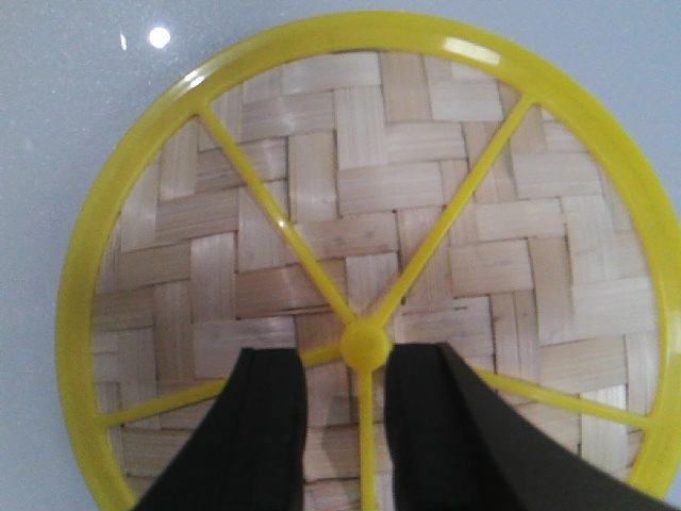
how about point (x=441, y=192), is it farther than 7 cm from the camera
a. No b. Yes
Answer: b. Yes
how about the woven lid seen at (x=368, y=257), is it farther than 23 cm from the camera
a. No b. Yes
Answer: a. No
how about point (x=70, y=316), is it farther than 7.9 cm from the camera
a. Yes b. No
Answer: a. Yes
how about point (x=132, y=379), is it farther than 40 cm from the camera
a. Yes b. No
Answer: b. No
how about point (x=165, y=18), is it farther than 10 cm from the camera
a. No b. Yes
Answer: b. Yes
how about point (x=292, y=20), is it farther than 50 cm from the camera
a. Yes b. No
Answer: b. No
